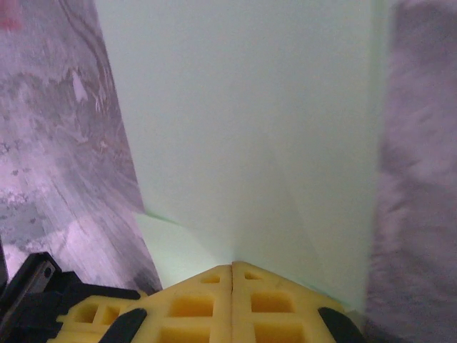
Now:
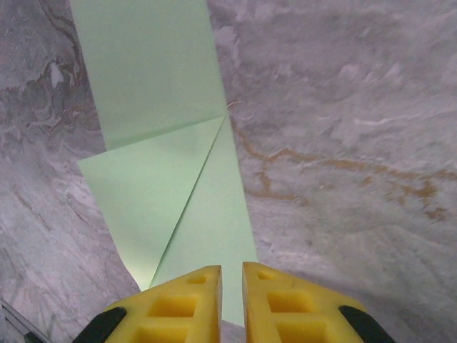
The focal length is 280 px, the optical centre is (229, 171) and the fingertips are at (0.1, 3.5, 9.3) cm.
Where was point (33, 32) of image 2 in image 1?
[49, 22]
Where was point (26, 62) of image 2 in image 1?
[45, 55]
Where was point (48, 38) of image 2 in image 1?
[66, 38]
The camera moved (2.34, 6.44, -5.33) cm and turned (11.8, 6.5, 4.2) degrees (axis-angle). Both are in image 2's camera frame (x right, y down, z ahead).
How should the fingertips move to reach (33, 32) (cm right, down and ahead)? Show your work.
Same point in image 1: (49, 22)
Lens distortion: small
Corrected for the turn = (49, 22) rotated by (-11.8, -6.5, -4.2) degrees = (9, 95)
Shift in y = 95 - 32 = 63 px
Pixels from centre = 95 - 171 = -76 px
Depth = (focal length · move down - pixels from centre · move ahead) / shift = (280 · 6.44 - (-76) · (-5.33)) / 63 = (1803.2 - 405.08) / 63 = 1398.12 / 63 = 22.2 cm
Right of the camera ≈ -15.7 cm
Down from the camera ≈ -11.2 cm
Offset = (right, down, depth) - fingertips = (-15.7, -11.2, 22.2) - (0.1, 3.5, 9.3) = (-15.8, -14.7, 12.9) cm
If I closed now, would that point be between the fingertips? no
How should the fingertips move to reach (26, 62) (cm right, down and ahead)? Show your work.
Same point in image 1: (45, 55)
Lens distortion: small
Corrected for the turn = (45, 55) rotated by (-11.8, -6.5, -4.2) degrees = (2, 126)
Shift in y = 126 - 62 = 64 px
Pixels from centre = 126 - 171 = -45 px
Depth = (focal length · move down - pixels from centre · move ahead) / shift = (280 · 6.44 - (-45) · (-5.33)) / 64 = (1803.2 - 239.85) / 64 = 1563.35 / 64 = 24.4 cm
Right of the camera ≈ -17.9 cm
Down from the camera ≈ -9.7 cm
Offset = (right, down, depth) - fingertips = (-17.9, -9.7, 24.4) - (0.1, 3.5, 9.3) = (-18.0, -13.2, 15.1) cm
If I closed now, would that point be between the fingertips? no
